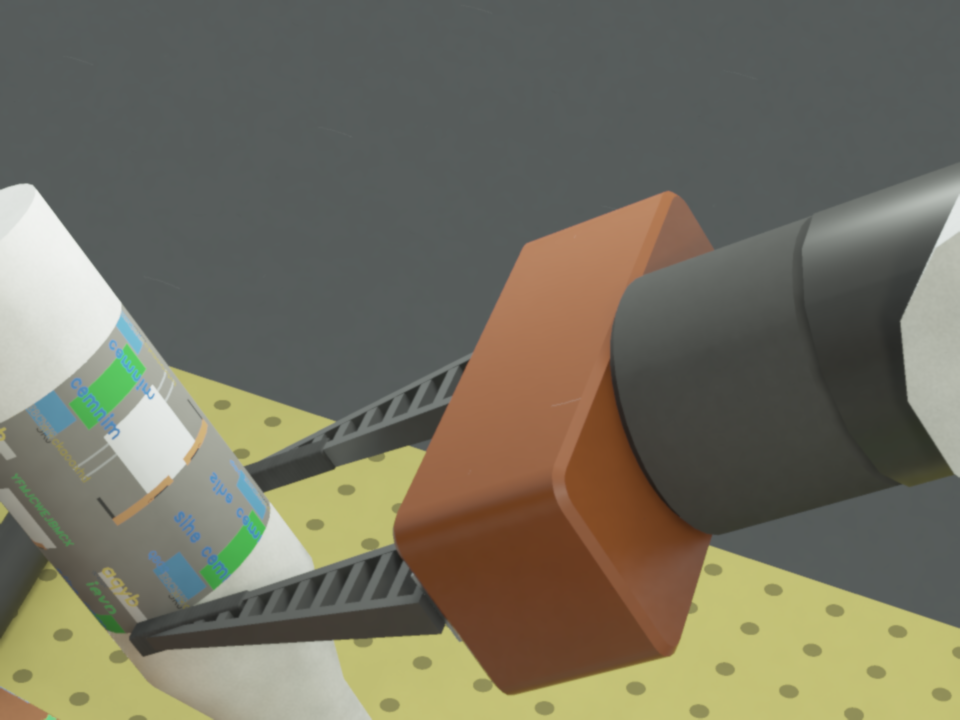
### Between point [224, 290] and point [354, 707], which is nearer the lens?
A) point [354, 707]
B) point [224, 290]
A

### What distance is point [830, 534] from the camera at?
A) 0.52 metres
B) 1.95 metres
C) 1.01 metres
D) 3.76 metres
B

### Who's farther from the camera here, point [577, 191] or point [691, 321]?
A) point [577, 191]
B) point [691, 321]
A

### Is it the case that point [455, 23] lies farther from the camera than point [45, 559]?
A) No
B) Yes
B

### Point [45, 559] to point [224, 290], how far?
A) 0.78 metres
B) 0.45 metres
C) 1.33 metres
C

